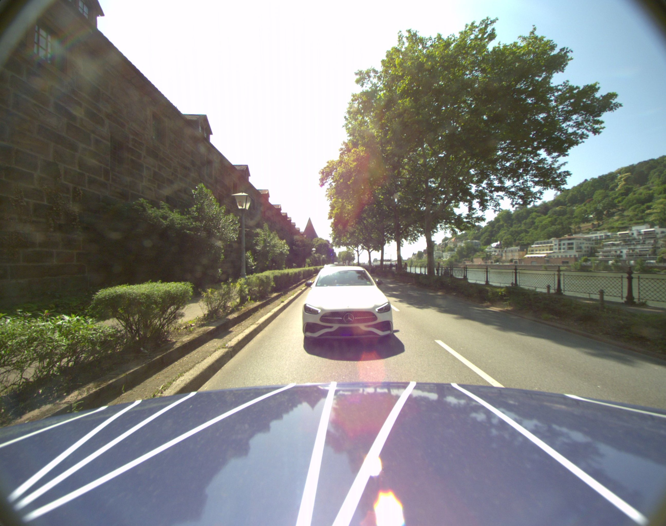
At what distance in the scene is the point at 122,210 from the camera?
783cm

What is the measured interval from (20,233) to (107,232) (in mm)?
1808

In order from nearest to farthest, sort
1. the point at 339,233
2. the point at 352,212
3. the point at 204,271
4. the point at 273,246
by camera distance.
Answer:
the point at 204,271 < the point at 273,246 < the point at 352,212 < the point at 339,233

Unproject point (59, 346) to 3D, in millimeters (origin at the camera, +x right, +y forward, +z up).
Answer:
(-2773, 2360, -815)

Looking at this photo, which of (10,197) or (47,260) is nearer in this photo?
(10,197)

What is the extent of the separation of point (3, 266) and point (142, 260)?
10.7 feet

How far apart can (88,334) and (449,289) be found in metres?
13.1

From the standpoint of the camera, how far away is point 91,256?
7.51m

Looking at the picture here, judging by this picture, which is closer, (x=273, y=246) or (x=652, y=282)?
(x=652, y=282)

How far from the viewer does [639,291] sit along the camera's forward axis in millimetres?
7731

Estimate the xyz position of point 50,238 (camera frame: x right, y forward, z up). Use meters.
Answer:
(-7.77, 6.40, 0.72)

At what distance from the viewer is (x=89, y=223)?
726cm

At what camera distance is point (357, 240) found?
57974mm

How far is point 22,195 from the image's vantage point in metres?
5.83

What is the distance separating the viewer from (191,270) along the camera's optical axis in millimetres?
9926

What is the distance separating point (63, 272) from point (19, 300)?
117 cm

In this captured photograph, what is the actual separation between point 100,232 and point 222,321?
18.2ft

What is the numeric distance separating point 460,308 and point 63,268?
12907 mm

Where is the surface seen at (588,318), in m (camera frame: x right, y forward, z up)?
(5.91, 5.45, -1.24)

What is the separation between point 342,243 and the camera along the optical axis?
253ft

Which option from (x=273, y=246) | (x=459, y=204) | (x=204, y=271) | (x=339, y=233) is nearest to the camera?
(x=204, y=271)

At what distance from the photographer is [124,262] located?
306 inches

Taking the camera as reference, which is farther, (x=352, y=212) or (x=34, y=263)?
(x=352, y=212)
